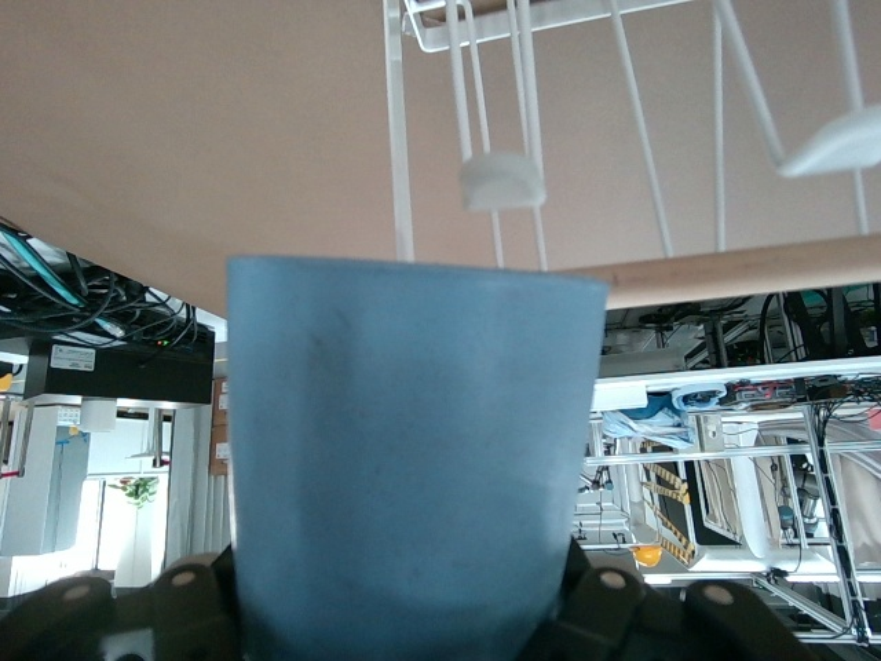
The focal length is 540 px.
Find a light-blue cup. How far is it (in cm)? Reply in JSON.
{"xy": [410, 405], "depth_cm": 9.4}
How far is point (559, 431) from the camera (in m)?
0.106
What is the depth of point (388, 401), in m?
0.093
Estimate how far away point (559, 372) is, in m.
0.102
